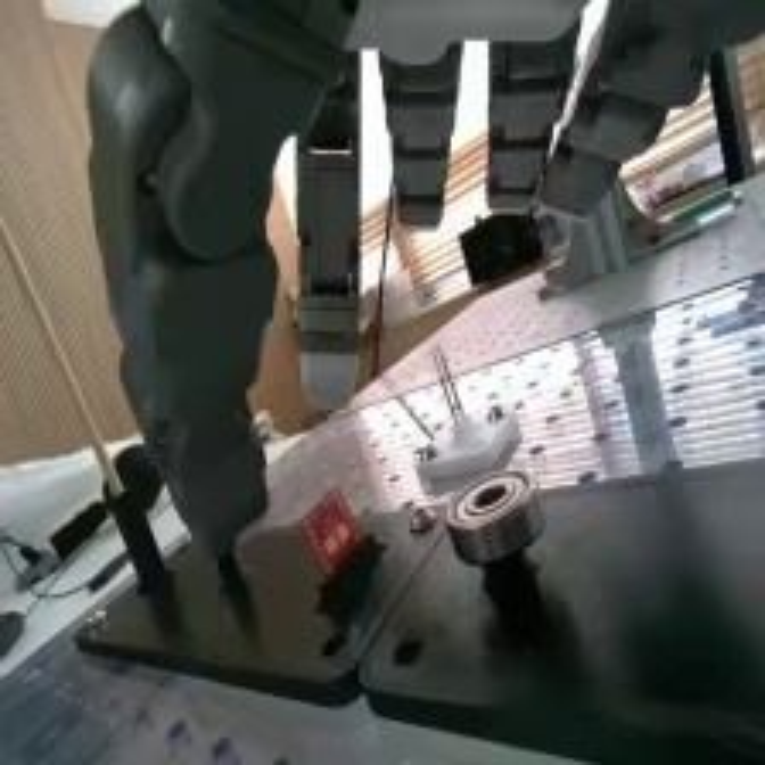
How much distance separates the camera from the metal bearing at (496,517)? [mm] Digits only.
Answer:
109
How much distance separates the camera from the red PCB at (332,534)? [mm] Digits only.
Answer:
154
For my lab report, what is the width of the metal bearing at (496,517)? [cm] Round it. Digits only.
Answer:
2
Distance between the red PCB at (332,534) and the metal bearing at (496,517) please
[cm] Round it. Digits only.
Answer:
6
